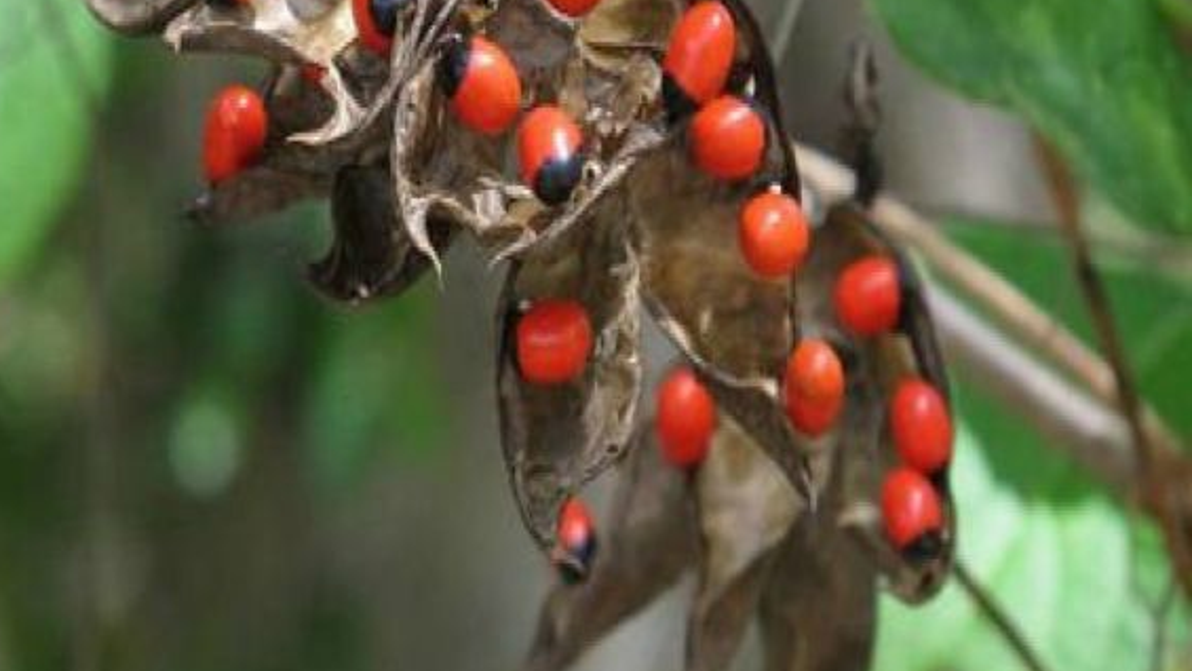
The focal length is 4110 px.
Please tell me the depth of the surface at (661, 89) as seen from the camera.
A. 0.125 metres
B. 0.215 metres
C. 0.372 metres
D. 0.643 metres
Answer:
B
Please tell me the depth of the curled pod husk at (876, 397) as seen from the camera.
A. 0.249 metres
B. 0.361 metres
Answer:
A
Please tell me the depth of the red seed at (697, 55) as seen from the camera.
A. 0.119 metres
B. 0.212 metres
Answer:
B
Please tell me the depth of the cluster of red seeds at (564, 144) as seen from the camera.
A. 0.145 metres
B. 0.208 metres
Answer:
B
